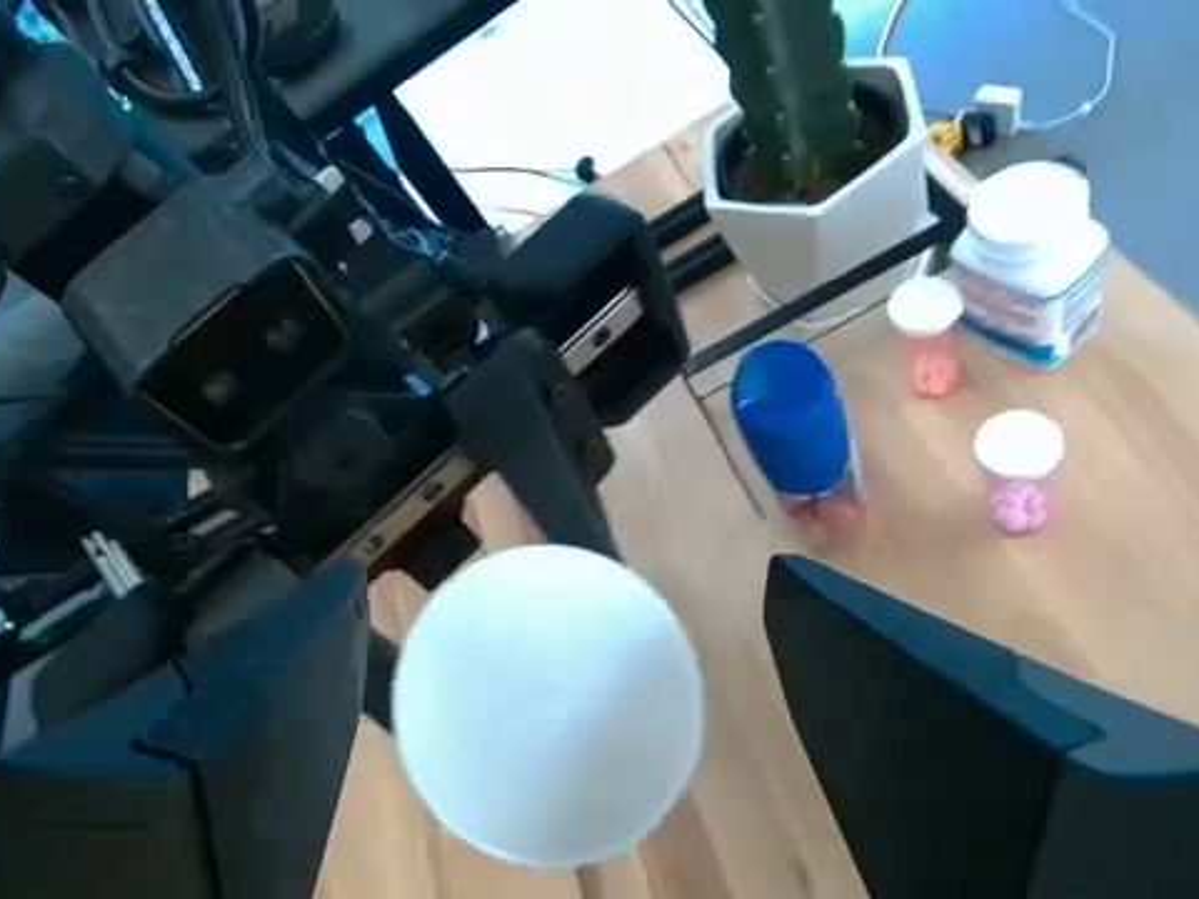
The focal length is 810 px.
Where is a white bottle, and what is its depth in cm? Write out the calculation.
Position in the image: (1027, 270)
Opposite edges: (1013, 358), (1045, 164)
Apparent span = √((1045 - 1013)² + (358 - 164)²) = 197 px
Actual span ≈ 8.4 cm
Depth = focal length · actual span / apparent span = 810 · 8.4 / 197 = 34.5 cm
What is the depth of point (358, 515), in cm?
18.4
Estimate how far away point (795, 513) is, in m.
0.346
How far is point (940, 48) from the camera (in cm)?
180.2
